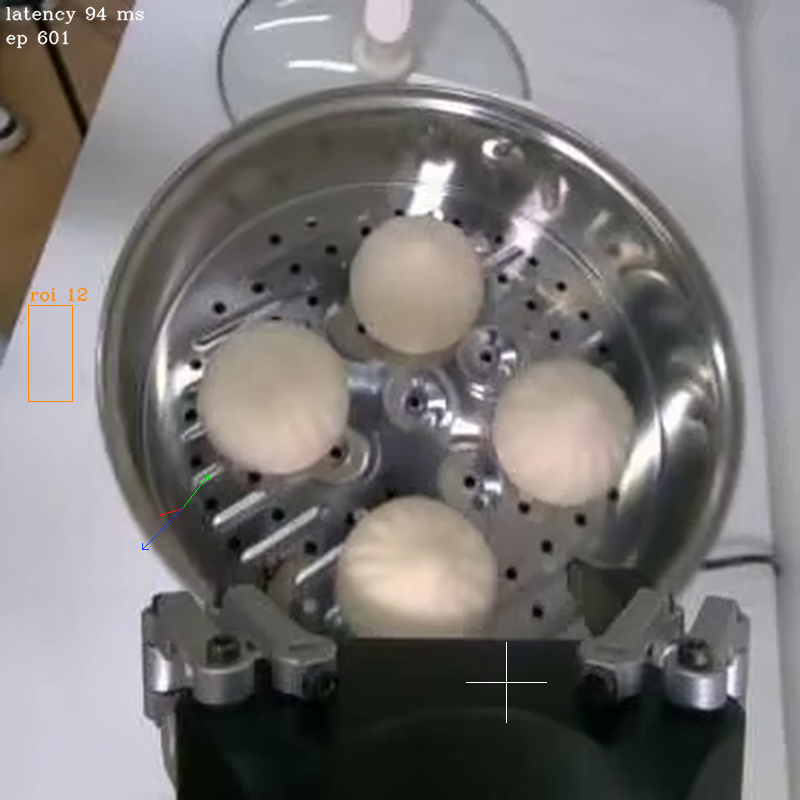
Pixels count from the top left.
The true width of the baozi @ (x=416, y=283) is 2.9 inches.
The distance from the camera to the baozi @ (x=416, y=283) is 14.7 inches.
